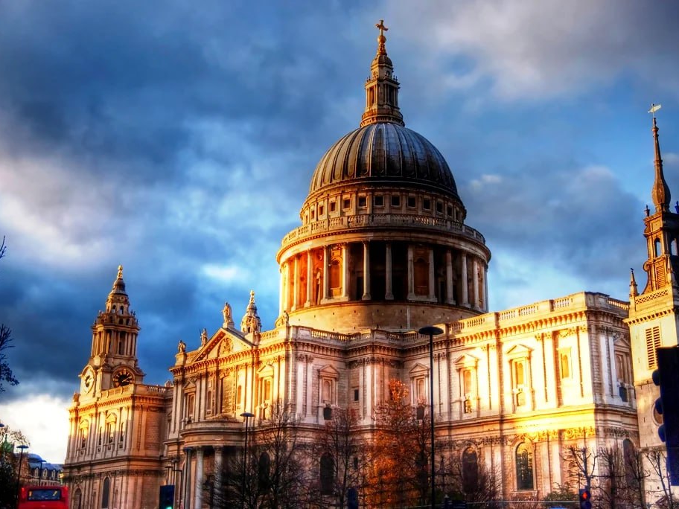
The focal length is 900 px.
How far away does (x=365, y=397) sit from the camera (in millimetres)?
74224

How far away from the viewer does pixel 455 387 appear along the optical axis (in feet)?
233

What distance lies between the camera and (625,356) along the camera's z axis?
6331 cm

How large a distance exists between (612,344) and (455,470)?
1446 centimetres

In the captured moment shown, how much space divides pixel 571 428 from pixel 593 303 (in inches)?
345

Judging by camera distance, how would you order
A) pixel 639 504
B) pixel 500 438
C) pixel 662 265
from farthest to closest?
pixel 500 438 → pixel 662 265 → pixel 639 504

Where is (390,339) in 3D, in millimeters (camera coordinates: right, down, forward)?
(4354, 7280, 76560)

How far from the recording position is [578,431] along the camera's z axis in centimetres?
6091

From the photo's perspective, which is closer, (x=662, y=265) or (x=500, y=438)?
(x=662, y=265)

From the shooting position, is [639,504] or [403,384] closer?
[639,504]

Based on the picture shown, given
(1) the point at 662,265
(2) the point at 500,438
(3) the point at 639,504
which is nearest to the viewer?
(3) the point at 639,504

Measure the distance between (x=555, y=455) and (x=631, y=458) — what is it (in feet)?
26.7

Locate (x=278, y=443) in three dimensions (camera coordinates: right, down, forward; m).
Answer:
(-4.08, 12.61, 59.80)

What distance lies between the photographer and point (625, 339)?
63561mm

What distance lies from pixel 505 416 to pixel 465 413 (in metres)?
4.21

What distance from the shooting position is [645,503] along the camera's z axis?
5021 cm

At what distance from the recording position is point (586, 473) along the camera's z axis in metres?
47.5

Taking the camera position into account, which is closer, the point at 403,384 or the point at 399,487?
the point at 399,487

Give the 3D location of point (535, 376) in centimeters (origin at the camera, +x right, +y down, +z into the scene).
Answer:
(1431, 894, 6526)

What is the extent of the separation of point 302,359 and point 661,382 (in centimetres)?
6432

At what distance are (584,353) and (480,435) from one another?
36.3 ft

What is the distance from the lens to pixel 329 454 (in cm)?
6362

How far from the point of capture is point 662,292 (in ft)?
177
